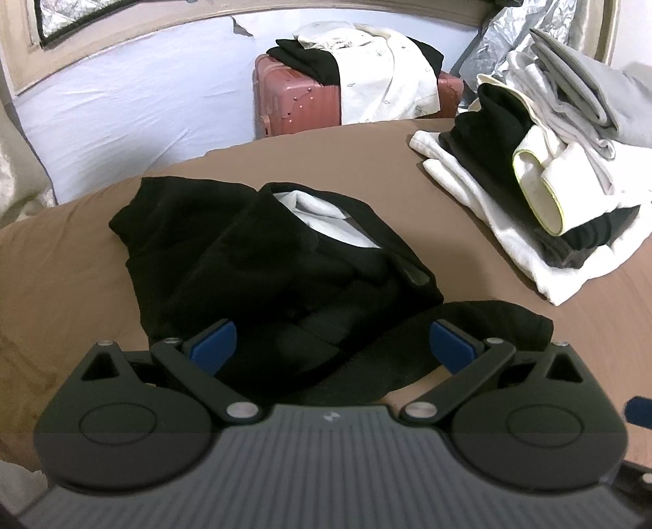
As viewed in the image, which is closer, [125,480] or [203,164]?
[125,480]

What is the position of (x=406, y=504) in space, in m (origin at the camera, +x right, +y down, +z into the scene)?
(0.013, 0.040, 0.039)

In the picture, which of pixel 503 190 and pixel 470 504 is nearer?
pixel 470 504

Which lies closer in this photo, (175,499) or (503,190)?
(175,499)

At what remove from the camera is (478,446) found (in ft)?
0.160

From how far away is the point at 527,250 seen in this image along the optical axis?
0.289 metres

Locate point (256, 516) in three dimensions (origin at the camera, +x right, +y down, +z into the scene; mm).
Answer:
(-12, 41, 36)

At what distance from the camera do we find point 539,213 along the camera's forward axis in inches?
9.38

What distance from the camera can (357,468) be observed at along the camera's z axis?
0.156 ft

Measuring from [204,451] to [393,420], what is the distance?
0.041 m

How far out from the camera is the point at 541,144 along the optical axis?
232 millimetres

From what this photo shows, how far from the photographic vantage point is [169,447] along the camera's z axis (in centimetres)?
4.8

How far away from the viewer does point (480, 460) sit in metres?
0.045

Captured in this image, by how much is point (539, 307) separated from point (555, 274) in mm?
43

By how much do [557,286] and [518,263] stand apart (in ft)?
0.191

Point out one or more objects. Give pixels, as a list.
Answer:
- black garment (261, 261)

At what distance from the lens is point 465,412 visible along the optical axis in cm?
6.0

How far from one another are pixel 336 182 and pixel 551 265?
0.295m
